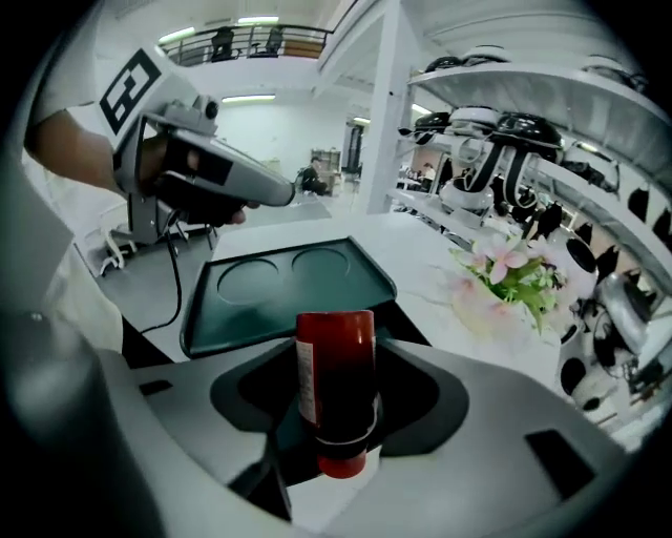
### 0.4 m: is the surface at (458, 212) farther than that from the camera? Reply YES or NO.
YES

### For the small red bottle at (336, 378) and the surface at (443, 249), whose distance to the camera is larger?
the surface at (443, 249)

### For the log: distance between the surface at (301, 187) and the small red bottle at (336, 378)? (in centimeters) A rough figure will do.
approximately 415 cm

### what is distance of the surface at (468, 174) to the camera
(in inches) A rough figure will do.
approximately 23 in

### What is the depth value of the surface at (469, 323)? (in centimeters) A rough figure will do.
approximately 24 cm

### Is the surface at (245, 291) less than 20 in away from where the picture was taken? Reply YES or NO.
YES

